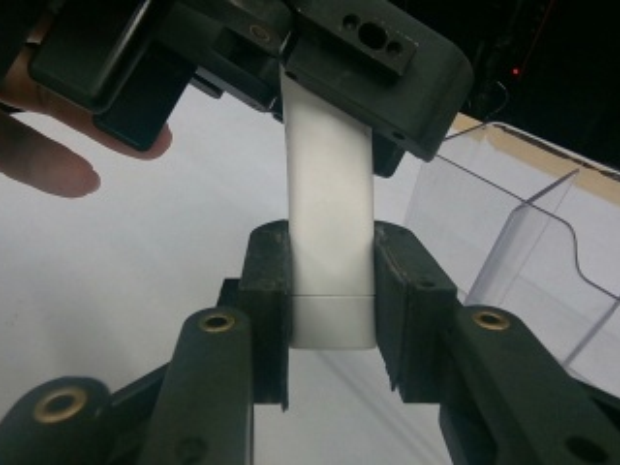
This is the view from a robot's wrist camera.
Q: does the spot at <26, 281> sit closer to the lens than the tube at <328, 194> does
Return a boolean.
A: false
